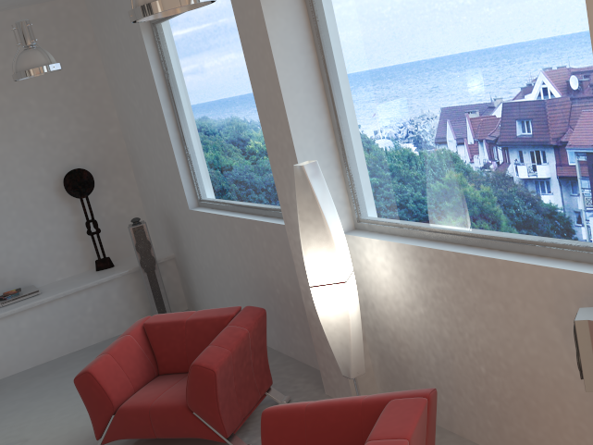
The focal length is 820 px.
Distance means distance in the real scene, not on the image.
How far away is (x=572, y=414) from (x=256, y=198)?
3.41m

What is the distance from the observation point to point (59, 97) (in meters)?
8.70

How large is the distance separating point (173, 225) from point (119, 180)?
1.04 m

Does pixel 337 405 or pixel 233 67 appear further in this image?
pixel 233 67

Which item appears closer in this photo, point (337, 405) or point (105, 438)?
point (337, 405)

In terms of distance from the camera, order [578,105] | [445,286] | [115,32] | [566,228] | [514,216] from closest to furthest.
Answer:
1. [578,105]
2. [566,228]
3. [514,216]
4. [445,286]
5. [115,32]

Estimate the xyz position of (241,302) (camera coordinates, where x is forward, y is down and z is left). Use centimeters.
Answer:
(743, 72, 50)

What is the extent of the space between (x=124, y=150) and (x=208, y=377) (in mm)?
4509

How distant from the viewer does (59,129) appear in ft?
28.6

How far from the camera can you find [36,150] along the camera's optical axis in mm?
8620

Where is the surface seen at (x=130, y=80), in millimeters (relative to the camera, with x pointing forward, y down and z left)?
(8245, -1421, 1666)

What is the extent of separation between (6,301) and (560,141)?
6.17 m

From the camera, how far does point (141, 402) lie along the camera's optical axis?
5.51 metres

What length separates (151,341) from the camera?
20.0 feet

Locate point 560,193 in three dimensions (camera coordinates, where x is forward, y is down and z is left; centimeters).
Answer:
(386, -13, -120)

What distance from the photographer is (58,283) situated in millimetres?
8668

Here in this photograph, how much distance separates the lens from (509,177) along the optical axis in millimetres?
4116

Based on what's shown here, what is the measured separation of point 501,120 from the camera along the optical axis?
4.05 meters

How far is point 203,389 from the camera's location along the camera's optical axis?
5.20 meters

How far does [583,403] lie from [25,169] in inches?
253

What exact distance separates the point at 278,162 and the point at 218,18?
155 cm

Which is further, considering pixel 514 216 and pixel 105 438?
pixel 105 438

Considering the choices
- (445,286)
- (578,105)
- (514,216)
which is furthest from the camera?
(445,286)
